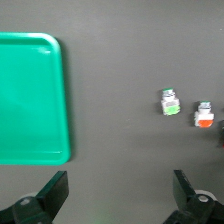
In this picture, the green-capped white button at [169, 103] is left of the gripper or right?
Right.
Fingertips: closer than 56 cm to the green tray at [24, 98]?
Yes.
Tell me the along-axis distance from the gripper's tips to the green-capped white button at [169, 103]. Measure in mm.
About 277 mm.
